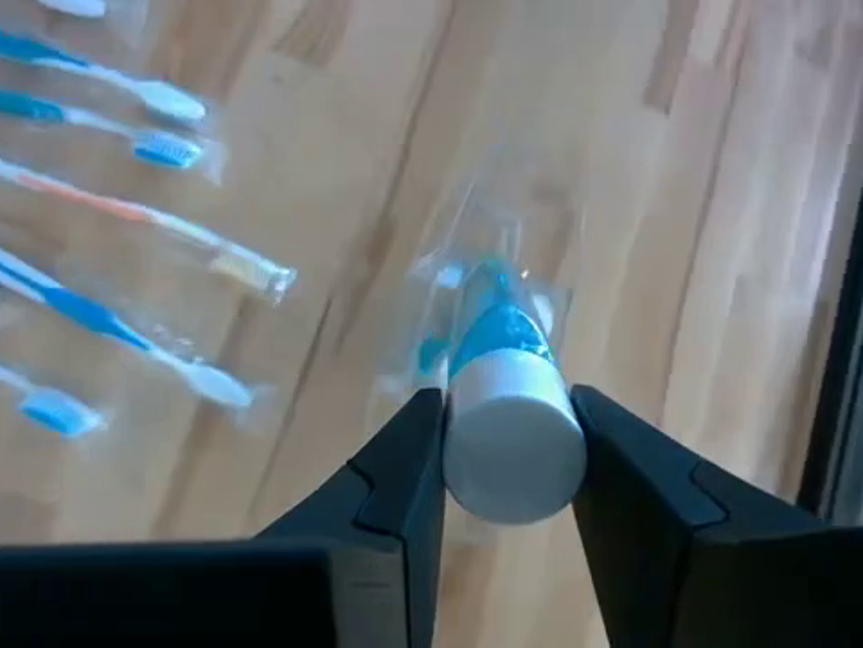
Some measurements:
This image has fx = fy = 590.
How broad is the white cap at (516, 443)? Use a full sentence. The white cap at (516, 443) has a width of 0.020 metres.
